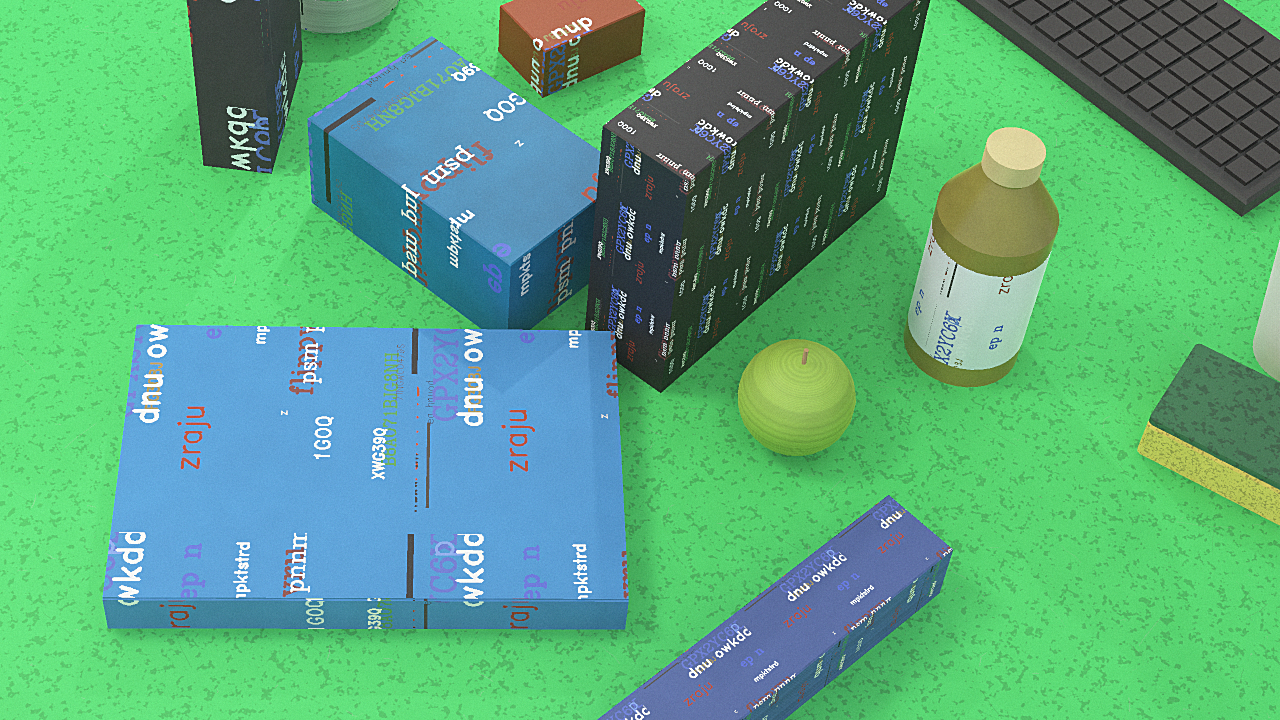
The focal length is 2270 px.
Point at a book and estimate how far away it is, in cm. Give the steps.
Pixel: (369, 480)
Edge pixels: (118, 476), (622, 482)
Span in pixels = √((622 - 118)² + (482 - 476)²) = 504 px
True span ≈ 24.8 cm
Distance = focal length × true span / span in pixels = 2270 × 24.8 / 504 = 111.7 cm
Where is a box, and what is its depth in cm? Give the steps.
Pixel: (568, 39)
Edge pixels: (498, 49), (641, 49)
Span in pixels = 641 - 498 = 143 px
True span ≈ 8.6 cm
Distance = focal length × true span / span in pixels = 2270 × 8.6 / 143 = 136.5 cm
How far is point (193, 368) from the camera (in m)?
1.160
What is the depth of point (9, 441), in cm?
115.3
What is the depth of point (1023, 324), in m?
1.202
